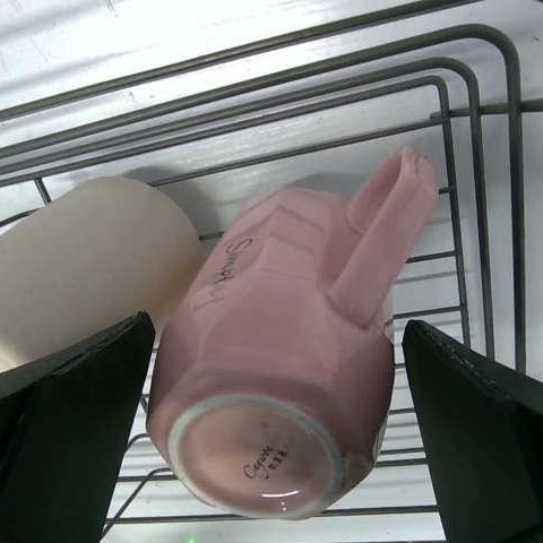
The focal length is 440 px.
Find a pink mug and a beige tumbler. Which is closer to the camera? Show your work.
Pink mug: at (275, 373), depth ≈ 10.8 cm
Beige tumbler: at (111, 251), depth ≈ 16.3 cm
Comparison: 10.8 < 16.3
Closer: pink mug
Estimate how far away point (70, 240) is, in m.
0.15
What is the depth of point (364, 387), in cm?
11.7
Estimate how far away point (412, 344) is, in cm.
14.1
